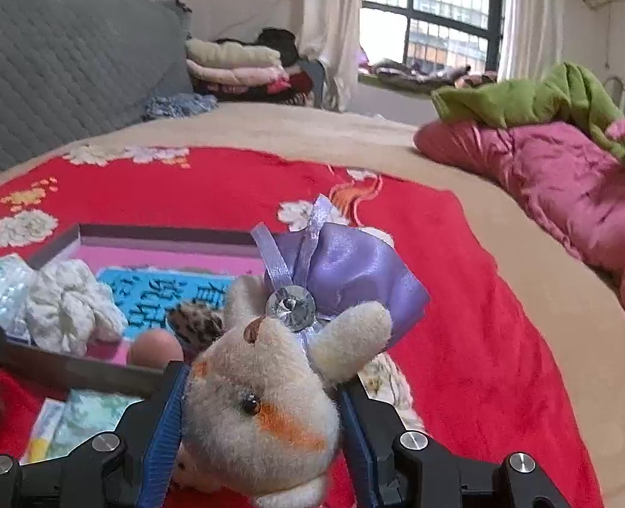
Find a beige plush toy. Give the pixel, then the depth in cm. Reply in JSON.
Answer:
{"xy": [264, 419], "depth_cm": 8.6}

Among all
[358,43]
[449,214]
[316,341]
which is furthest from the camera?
[358,43]

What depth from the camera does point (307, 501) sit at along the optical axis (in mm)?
83

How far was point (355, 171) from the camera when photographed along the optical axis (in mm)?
714

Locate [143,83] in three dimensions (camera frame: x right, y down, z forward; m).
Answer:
(-0.651, -0.696, 1.268)

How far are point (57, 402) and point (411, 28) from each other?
150.76 inches

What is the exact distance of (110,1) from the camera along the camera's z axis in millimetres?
970

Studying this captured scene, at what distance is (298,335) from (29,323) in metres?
0.229

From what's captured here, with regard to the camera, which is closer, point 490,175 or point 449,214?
point 449,214

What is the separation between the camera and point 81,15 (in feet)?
2.733

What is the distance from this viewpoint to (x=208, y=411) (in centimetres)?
8.9

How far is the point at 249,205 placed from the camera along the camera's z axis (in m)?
0.536

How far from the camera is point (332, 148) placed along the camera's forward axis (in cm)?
98.7

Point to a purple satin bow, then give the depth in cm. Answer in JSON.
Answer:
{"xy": [348, 274], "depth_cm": 11.2}

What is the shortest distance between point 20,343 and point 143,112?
1.346 meters

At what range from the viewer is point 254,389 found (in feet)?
0.293

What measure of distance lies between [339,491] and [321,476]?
0.393 feet

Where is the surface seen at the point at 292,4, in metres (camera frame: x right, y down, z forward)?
(-0.083, -1.889, 2.364)

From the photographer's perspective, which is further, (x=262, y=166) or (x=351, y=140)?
(x=351, y=140)
